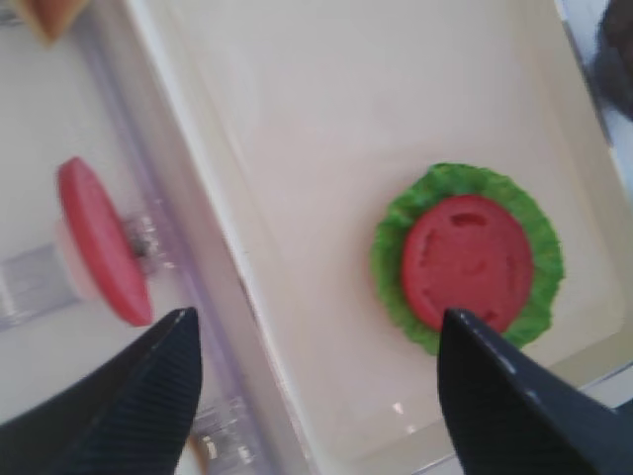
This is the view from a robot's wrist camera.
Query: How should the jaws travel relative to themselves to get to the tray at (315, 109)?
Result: Left 0.1 cm / up 2.4 cm / forward 19.4 cm.
